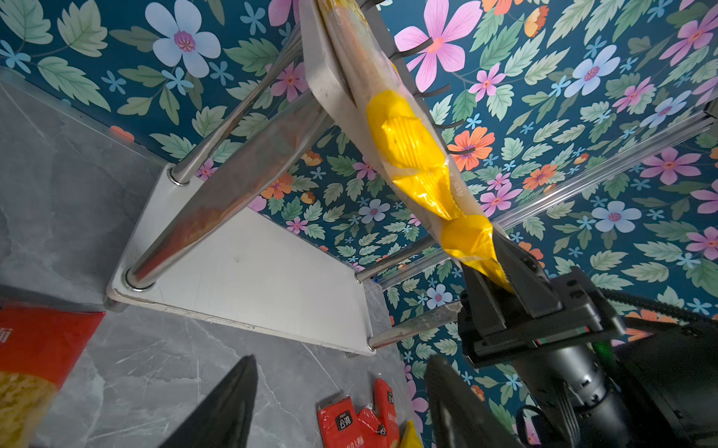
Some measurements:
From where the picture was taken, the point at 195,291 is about 31.3 centimetres away.
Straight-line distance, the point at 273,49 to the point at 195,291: 34.1 centimetres.
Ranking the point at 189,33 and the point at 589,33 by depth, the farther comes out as the point at 589,33.
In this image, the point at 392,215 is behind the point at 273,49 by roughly 34.3 centimetres.
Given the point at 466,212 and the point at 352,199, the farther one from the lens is the point at 352,199.
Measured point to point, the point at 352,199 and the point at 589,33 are 51.3 centimetres apart.
